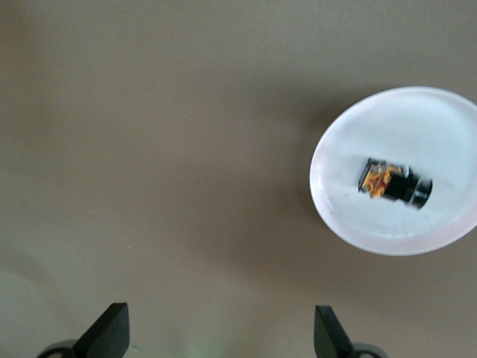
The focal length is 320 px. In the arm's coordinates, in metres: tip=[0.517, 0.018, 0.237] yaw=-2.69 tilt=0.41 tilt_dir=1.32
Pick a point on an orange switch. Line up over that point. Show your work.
Orange switch: at (393, 183)
Where the gripper would land: (288, 167)
Gap right in the picture: about 0.111 m
Gap up in the picture: about 0.003 m
Picture right, in the arm's axes = (cos(yaw), sin(yaw)) = (cos(-2.69), sin(-2.69)) = (-0.900, -0.436)
Picture up, in the arm's axes = (-sin(yaw), cos(yaw)) = (0.436, -0.900)
Move = gap right * picture right + gap up * picture up = 0.111 * (-0.900, -0.436) + 0.003 * (0.436, -0.900) = (-0.099, -0.051) m
Target = tip + move = (0.517, 0.018) + (-0.099, -0.051) = (0.418, -0.033) m
Distance to move = sqrt((-0.099)^2 + (-0.051)^2) = 0.111 m
Lined up already (within 0.02 m)? 0.111 >= 0.02, so no
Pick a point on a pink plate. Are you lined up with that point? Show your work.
Pink plate: at (440, 130)
Where the gripper would land: (288, 167)
Gap right in the picture: about 0.150 m
Gap up in the picture: about 0.053 m
Picture right, in the arm's axes = (cos(yaw), sin(yaw)) = (cos(-2.69), sin(-2.69)) = (-0.900, -0.436)
Picture up, in the arm's axes = (-sin(yaw), cos(yaw)) = (0.436, -0.900)
Move = gap right * picture right + gap up * picture up = 0.150 * (-0.900, -0.436) + 0.053 * (0.436, -0.900) = (-0.112, -0.113) m
Target = tip + move = (0.517, 0.018) + (-0.112, -0.113) = (0.405, -0.095) m
Distance to move = sqrt((-0.112)^2 + (-0.113)^2) = 0.159 m
Lined up (within 0.02 m)? 0.159 >= 0.02, so no
